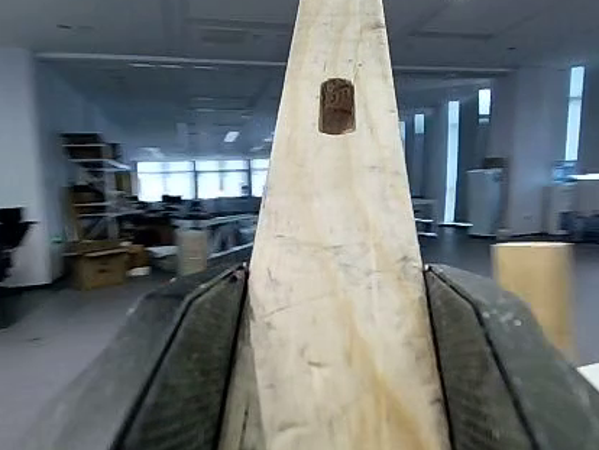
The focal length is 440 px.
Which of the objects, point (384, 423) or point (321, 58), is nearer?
point (384, 423)

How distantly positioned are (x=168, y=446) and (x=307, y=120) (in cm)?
8.8

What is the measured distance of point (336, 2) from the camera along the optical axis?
15.4 cm

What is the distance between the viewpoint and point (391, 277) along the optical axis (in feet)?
0.30

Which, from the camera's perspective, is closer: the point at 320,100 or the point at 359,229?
the point at 359,229

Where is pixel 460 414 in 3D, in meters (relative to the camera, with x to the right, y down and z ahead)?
(0.026, 0.031, 0.068)

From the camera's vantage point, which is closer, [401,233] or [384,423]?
[384,423]

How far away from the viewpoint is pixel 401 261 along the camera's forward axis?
0.09 metres

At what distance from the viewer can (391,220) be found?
0.332 feet

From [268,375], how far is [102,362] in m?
0.03

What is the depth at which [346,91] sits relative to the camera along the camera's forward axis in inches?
4.99

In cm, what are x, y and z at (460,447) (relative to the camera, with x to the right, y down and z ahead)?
(2.6, 3.7, 6.7)

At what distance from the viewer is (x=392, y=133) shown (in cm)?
11.7

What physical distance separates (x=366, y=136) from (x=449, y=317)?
0.06 m

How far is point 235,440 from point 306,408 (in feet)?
0.04

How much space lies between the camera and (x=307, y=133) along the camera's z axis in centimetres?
12.0

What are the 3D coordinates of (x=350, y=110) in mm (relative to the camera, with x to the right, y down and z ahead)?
(14, -32, 123)

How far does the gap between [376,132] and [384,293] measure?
48 millimetres

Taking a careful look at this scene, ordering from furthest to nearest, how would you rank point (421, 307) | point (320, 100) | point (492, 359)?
point (320, 100)
point (421, 307)
point (492, 359)

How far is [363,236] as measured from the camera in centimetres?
9.9

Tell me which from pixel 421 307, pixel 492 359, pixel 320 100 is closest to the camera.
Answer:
pixel 492 359

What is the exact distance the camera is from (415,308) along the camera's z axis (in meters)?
0.09
